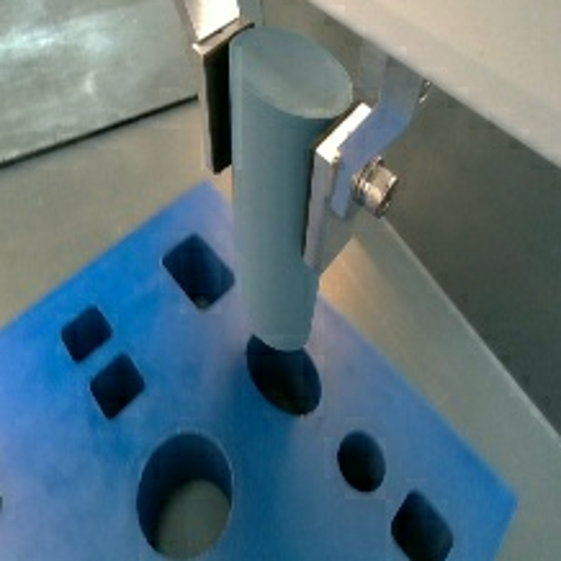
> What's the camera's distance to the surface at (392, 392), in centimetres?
About 21.2 centimetres.
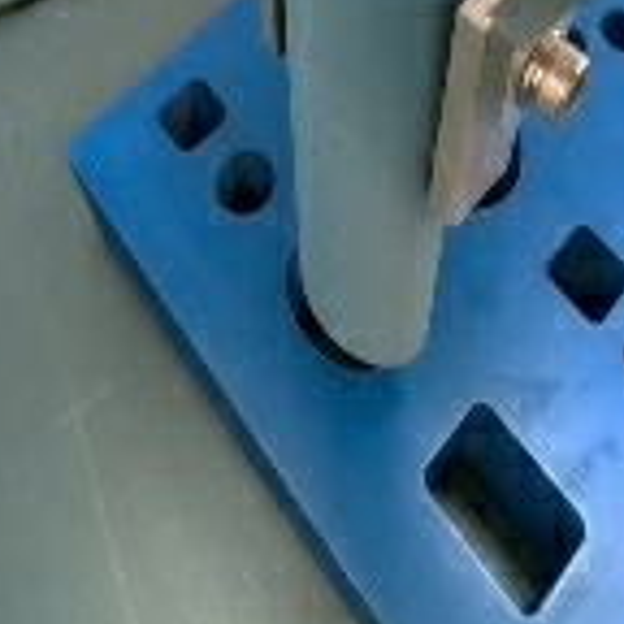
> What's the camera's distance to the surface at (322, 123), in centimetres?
About 13.6 centimetres.
